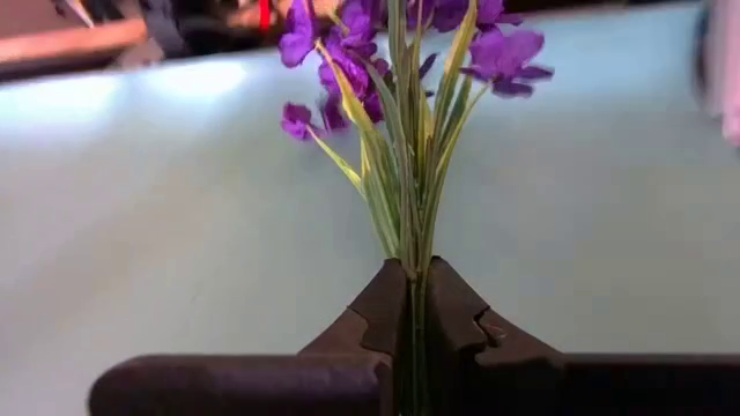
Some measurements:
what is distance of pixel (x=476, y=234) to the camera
19 cm
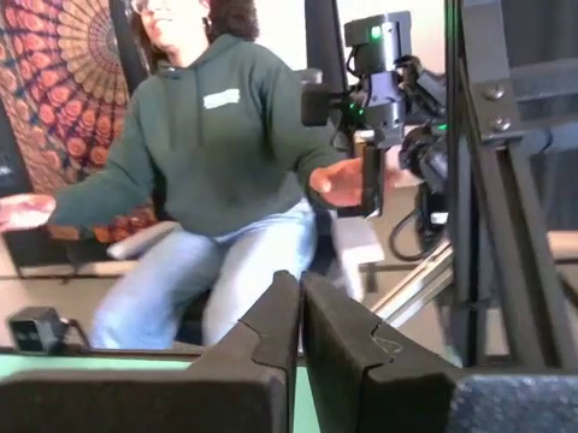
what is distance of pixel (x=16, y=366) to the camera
40 cm
